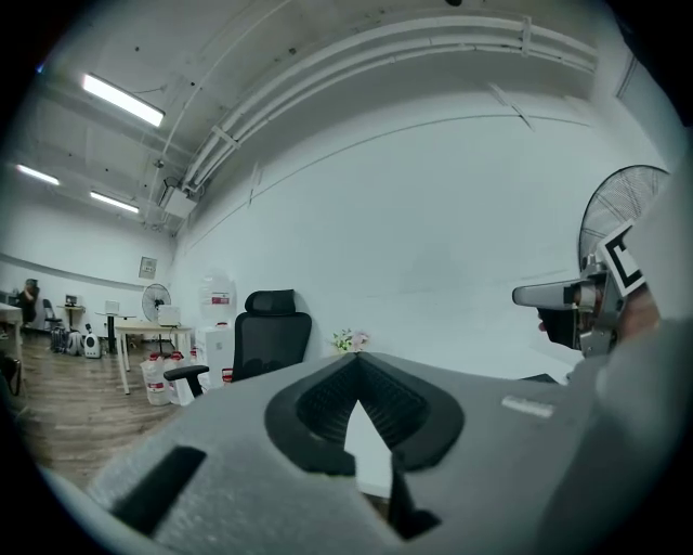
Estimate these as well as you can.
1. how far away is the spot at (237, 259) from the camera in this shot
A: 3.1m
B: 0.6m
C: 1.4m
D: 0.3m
C
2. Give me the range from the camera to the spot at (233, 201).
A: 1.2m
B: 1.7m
B
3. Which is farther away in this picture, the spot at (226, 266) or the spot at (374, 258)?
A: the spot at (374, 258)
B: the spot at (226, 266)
B
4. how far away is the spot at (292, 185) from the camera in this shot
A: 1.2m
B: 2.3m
A
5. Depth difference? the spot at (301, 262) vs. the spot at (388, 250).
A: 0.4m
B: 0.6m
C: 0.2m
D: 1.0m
C
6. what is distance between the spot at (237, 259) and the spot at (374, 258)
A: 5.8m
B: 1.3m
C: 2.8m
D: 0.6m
B
